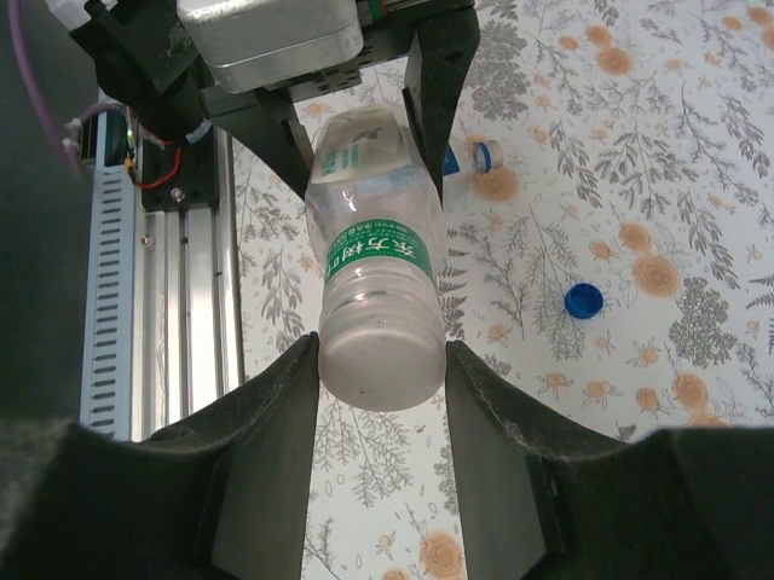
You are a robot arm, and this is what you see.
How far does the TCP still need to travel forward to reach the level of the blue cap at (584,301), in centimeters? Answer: 18.3 cm
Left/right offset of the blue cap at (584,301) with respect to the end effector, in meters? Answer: right: 0.175 m
